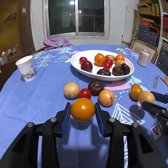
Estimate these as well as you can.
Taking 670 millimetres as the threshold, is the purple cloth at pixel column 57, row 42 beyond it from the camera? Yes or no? Yes.
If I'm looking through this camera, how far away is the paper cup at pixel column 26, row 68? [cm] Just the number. 22.0
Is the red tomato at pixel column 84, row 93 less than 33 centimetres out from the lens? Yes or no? Yes.
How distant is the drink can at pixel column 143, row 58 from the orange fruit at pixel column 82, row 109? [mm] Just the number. 430
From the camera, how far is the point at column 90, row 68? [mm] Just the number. 251
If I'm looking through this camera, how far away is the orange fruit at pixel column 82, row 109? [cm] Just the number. 9.9
